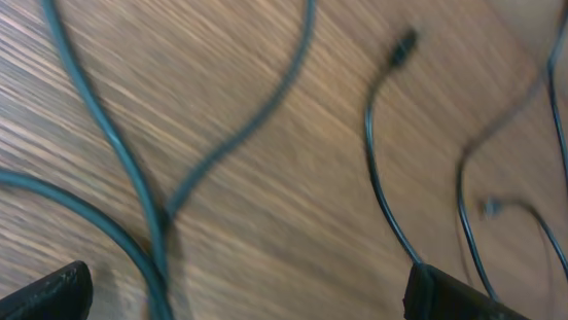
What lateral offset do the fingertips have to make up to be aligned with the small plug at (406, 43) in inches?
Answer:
right: 3.6
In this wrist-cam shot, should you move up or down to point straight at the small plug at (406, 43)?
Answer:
up
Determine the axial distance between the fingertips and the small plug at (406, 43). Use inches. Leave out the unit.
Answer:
5.4
